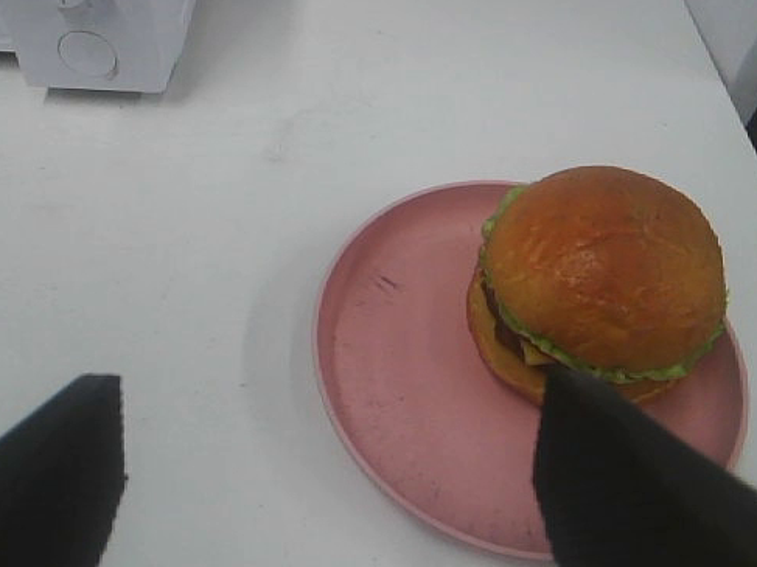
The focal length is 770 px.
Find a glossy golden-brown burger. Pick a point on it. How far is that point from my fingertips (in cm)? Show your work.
Where the fingertips would meet: pixel (332, 426), depth: about 12.0 cm
Glossy golden-brown burger: pixel (599, 280), depth: about 31.9 cm
Ahead = object depth - fingertip depth = 31.9 - 12.0 = 19.9 cm
Right of the fingertips: about 11.0 cm
Down from the fingertips: about -0.9 cm
Distance = sqrt(ahead^2 + right^2 + down^2) = sqrt(19.9^2 + 11.0^2 + (-0.9)^2) = 22.8 cm
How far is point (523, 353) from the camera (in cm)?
36.1
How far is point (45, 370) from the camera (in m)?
0.400
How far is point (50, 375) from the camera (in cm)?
39.8
